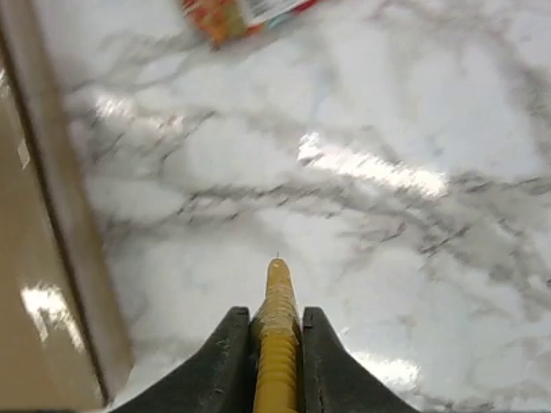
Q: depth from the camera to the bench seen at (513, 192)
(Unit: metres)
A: 0.344 metres.
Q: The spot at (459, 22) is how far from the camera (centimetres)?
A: 33.5 centimetres.
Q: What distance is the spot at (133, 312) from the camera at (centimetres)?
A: Around 34.4 centimetres.
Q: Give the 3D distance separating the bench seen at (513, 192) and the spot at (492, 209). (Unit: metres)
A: roughly 0.018 metres
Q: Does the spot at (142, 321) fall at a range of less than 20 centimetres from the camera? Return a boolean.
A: false
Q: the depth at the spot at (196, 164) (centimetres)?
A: About 33.8 centimetres from the camera.
